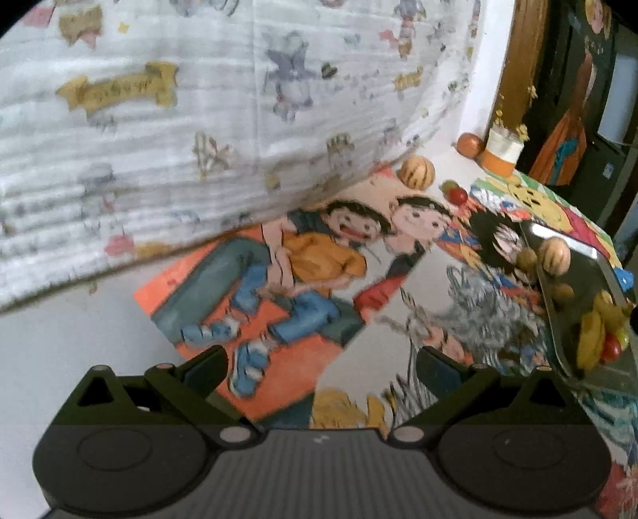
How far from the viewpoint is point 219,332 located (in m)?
0.20

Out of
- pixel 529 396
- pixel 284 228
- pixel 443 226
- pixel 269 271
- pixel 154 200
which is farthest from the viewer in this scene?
pixel 443 226

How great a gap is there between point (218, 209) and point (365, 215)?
0.18 metres

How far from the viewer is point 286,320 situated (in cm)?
21.5

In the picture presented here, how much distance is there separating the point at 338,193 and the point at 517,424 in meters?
0.33

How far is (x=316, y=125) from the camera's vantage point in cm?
23.4

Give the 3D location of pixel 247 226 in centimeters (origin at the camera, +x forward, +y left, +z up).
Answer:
(27.6, 7.1, 4.8)

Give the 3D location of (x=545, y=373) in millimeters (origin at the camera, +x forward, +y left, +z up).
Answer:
(73, -73, -32)

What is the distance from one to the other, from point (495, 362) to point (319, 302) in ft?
0.50

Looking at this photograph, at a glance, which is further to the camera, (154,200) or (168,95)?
(154,200)

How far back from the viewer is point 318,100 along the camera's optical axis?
0.22m

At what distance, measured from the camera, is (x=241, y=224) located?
0.25m

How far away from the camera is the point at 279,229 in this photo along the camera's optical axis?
286 mm

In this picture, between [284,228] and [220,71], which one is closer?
[220,71]

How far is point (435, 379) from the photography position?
114mm

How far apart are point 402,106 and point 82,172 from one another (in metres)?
0.34

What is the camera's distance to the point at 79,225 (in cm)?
13.9

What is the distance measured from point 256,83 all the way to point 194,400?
0.641ft

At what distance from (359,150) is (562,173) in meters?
1.24

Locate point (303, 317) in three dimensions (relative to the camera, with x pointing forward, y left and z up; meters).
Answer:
(0.220, 0.014, -0.030)

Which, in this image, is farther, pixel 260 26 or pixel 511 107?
pixel 511 107

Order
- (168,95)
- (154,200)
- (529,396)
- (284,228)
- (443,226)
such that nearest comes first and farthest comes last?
(529,396) → (168,95) → (154,200) → (284,228) → (443,226)

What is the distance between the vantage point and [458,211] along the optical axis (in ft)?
1.26
